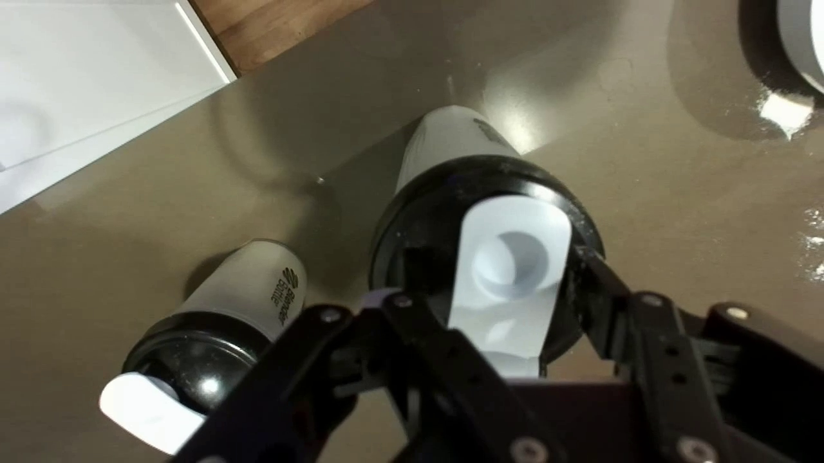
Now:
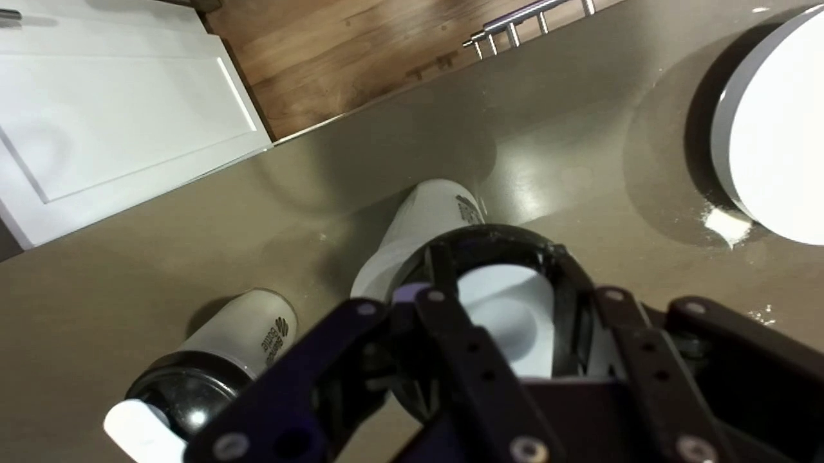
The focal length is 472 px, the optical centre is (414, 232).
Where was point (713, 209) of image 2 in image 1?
[770, 95]
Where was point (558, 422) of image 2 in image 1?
on the gripper
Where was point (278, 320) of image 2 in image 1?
[285, 271]
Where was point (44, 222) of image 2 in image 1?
[4, 193]
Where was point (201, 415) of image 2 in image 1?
[213, 383]
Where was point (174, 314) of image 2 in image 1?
[167, 278]
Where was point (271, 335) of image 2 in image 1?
[281, 287]
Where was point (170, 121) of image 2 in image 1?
[133, 75]
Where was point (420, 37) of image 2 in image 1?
out of view
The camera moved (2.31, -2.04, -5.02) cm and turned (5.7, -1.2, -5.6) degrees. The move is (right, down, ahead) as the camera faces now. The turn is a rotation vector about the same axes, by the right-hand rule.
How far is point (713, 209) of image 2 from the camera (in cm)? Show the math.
Match in image 1: (770, 95)
Lens distortion: small
Corrected for the turn = (770, 95) rotated by (-5.7, 1.2, 5.6) degrees = (788, 178)
Shift in x = 788 - 713 = 75 px
Pixels from centre = 788 - 414 = 374 px
Depth = (focal length * move right - pixels from centre * move ahead) / shift = (472 * 2.31 - 374 * (-5.02)) / 75 = (1090.32 - (-1877.48)) / 75 = 2967.8 / 75 = 39.6 cm
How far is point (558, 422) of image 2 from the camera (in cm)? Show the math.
Match in image 1: it moves with the camera, so can't triangulate
Depth: about 8.5 cm
